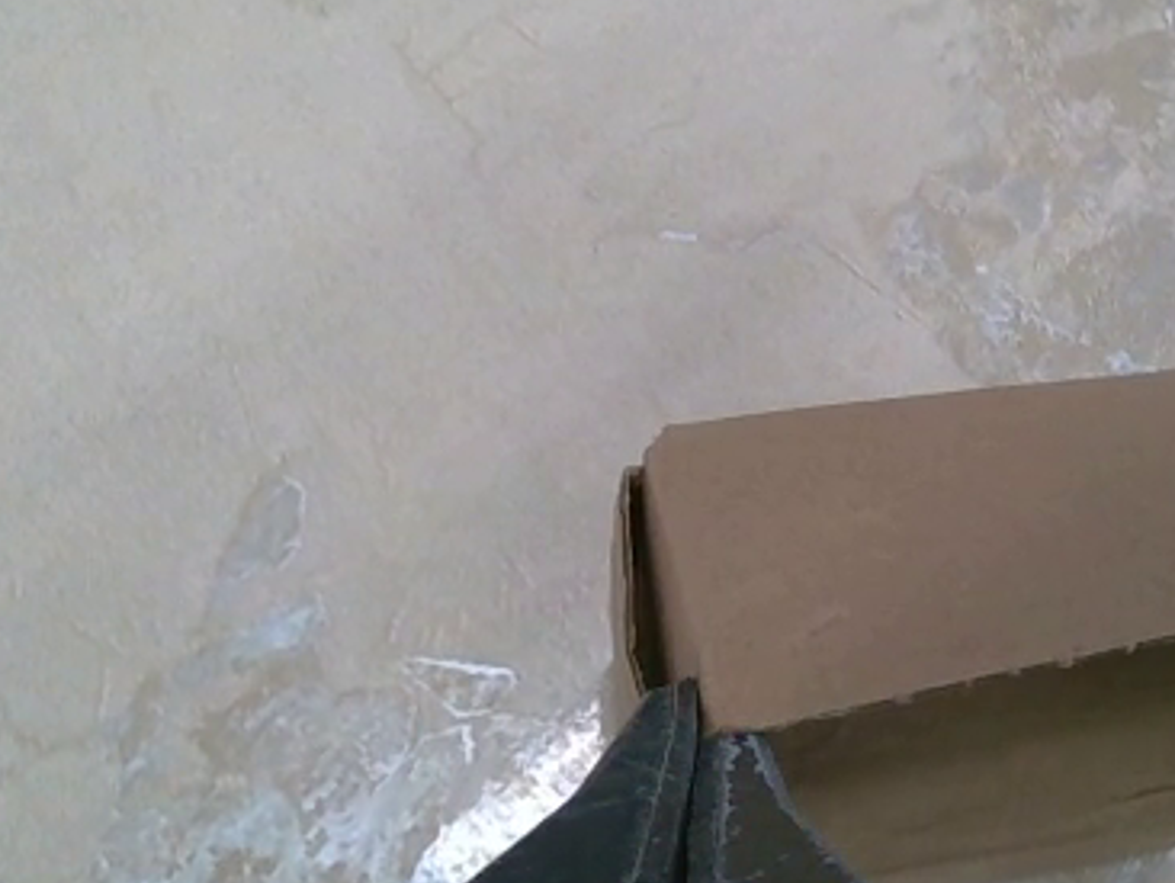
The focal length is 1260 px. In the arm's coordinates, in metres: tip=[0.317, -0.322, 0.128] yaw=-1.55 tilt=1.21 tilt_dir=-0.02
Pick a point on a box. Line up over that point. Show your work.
Box: at (1032, 627)
Where the gripper would land: (668, 844)
Error right in the picture ≈ 0.035 m
Error up in the picture ≈ 0.009 m
Picture right, in the arm's axes = (cos(yaw), sin(yaw)) = (cos(-1.55), sin(-1.55)) = (0.021, -1.000)
Picture up, in the arm's axes = (-sin(yaw), cos(yaw)) = (1.000, 0.021)
Move = error right × picture right + error up × picture up = 0.035 × (0.021, -1.000) + 0.009 × (1.000, 0.021) = (0.010, -0.035) m
Target = tip + move = (0.317, -0.322) + (0.010, -0.035) = (0.327, -0.357) m
Length of the move = √(0.010² + (-0.035)²) = 0.036 m
Lined up to begin with (within 0.02 m)? 0.036 ≥ 0.02, so no
